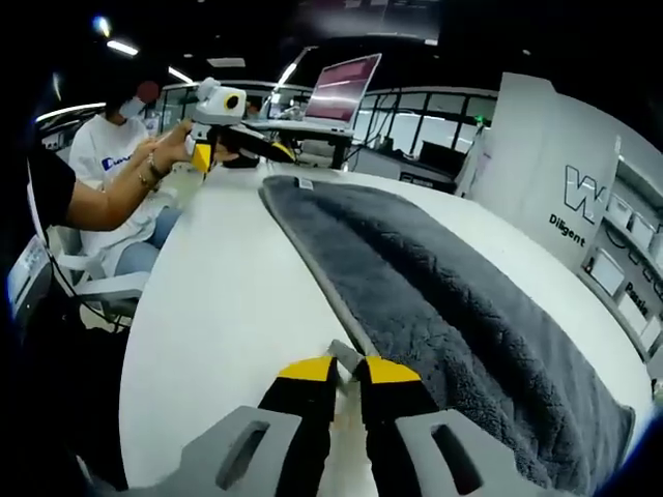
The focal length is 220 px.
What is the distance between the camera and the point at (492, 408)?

Approx. 9.4cm.

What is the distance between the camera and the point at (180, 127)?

Approx. 22.3cm.

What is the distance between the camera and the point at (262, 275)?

Approx. 17.3cm.

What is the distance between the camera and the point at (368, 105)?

Approx. 525.9cm.

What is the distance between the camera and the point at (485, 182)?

Approx. 218.4cm.

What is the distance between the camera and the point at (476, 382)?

Approx. 11.4cm.

